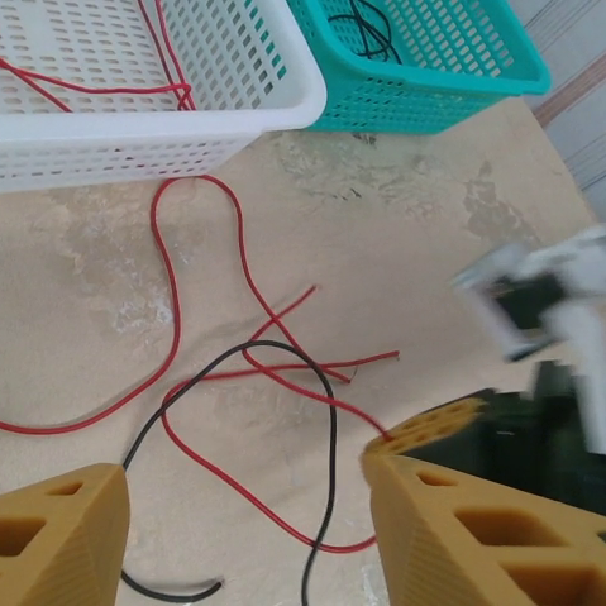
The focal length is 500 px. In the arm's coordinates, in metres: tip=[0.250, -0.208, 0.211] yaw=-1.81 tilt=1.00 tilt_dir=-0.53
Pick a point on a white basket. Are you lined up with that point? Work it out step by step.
White basket: at (0, 139)
Going straight down, the gripper lands at: (90, 529)
Gap right in the picture ~ -0.074 m
Gap up in the picture ~ 0.142 m
Picture right, in the arm's axes = (cos(yaw), sin(yaw)) = (cos(-1.81), sin(-1.81)) = (-0.237, -0.972)
Picture up, in the arm's axes = (-sin(yaw), cos(yaw)) = (0.972, -0.237)
Move = gap right * picture right + gap up * picture up = -0.074 * (-0.237, -0.972) + 0.142 * (0.972, -0.237) = (0.156, 0.038) m
Goal = tip + move = (0.250, -0.208) + (0.156, 0.038) = (0.406, -0.170) m
Length of the move = sqrt(0.156**2 + 0.038**2) = 0.161 m
Lined up (within 0.02 m)? 0.161 >= 0.02, so no
